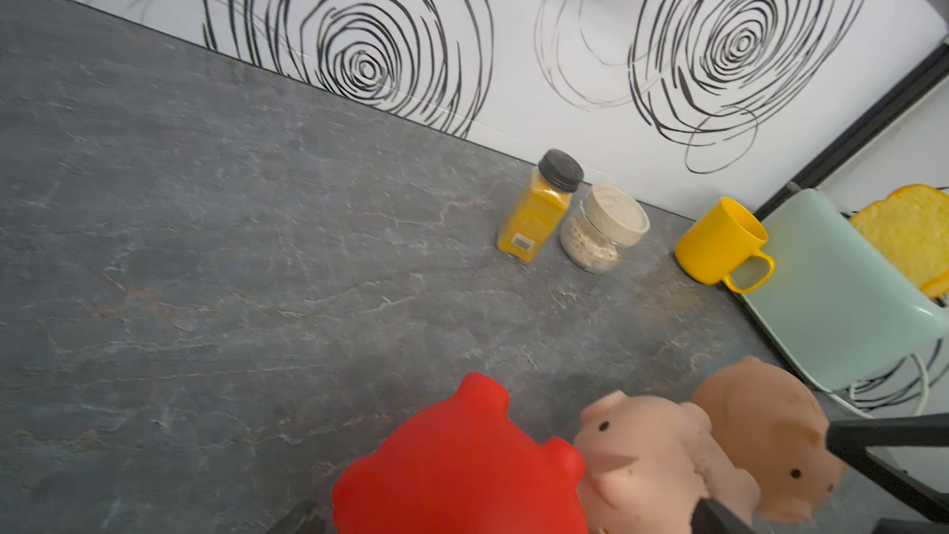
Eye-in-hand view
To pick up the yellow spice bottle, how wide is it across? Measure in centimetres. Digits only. 4.5
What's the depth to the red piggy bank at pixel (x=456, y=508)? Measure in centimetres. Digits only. 15.5
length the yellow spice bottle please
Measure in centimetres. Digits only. 10.7
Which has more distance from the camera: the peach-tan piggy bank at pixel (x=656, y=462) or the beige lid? beige lid
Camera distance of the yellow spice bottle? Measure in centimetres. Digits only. 37.7
